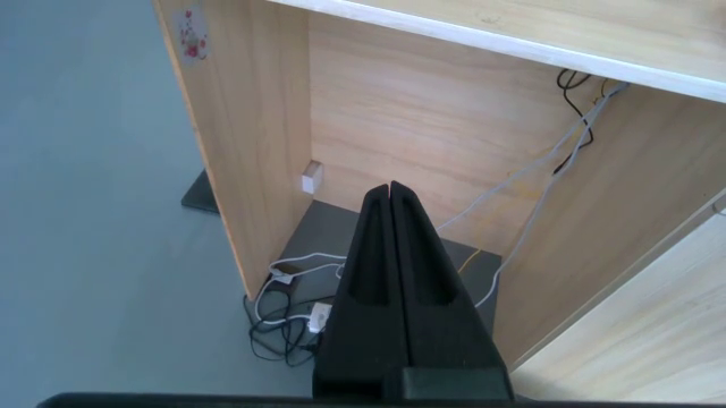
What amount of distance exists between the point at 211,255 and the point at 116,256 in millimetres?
307

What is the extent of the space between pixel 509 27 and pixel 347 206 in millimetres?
1052

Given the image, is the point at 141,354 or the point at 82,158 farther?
the point at 82,158

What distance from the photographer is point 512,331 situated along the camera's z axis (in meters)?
1.038

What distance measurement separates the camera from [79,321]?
1093mm

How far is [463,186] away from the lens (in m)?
1.185

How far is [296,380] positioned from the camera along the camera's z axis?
1.046 m

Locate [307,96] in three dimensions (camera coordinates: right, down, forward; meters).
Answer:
(-0.166, -0.334, 1.093)

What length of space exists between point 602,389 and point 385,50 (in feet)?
3.175

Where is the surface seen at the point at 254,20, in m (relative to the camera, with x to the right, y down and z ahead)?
(-0.218, -0.376, 0.737)

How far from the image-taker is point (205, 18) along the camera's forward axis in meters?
0.605

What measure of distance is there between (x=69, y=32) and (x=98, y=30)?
0.136 metres

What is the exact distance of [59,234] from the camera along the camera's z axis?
127.1 centimetres

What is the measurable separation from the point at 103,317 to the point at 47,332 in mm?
141

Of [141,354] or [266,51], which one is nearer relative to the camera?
[266,51]

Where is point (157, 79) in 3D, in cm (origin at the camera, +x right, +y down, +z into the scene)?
(-100.5, -63.5, 180.0)

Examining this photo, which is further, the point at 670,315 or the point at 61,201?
the point at 61,201

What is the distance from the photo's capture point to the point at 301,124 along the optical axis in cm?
110.9

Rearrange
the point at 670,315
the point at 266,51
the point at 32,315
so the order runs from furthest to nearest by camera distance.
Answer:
the point at 32,315 → the point at 266,51 → the point at 670,315

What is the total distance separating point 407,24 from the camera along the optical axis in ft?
1.364

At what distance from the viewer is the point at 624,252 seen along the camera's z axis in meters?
0.631

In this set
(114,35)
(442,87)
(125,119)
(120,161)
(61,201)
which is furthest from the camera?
(114,35)

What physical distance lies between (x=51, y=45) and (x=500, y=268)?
2.407 m
